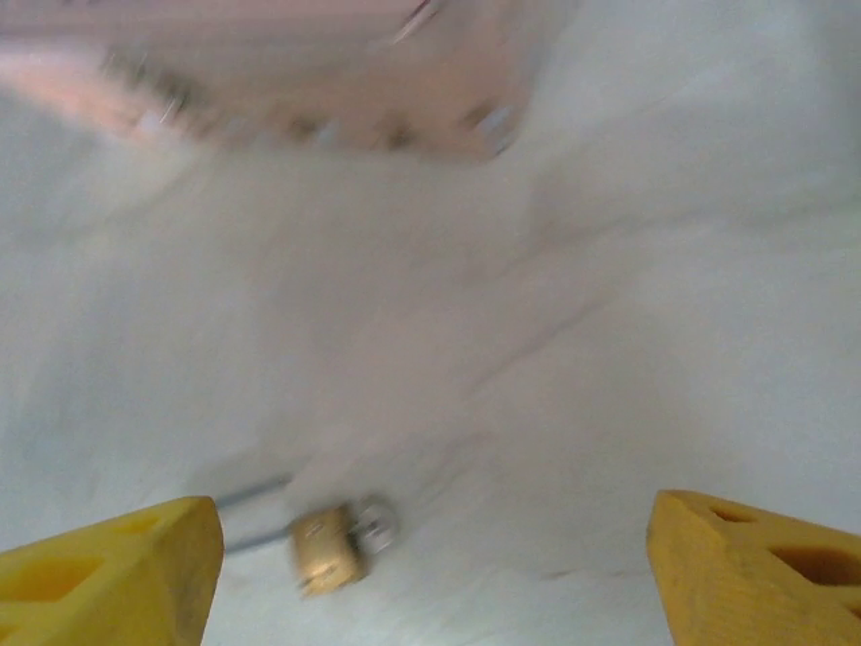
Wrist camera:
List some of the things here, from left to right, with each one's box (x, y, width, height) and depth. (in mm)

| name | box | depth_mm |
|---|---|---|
| pink box | [0, 0, 561, 159] | 157 |
| small brass padlock | [289, 505, 80, 91] | 206 |

